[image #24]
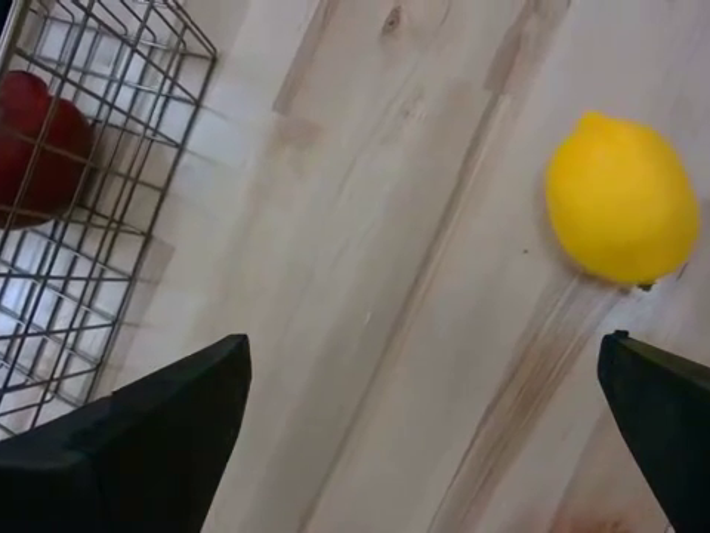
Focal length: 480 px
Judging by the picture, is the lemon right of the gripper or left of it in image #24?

right

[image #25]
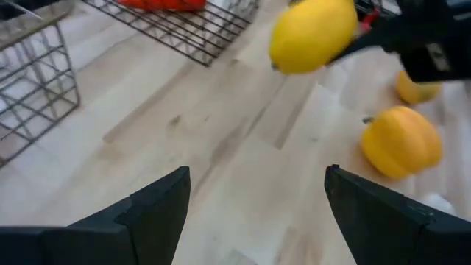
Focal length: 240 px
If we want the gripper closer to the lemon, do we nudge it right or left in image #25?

right

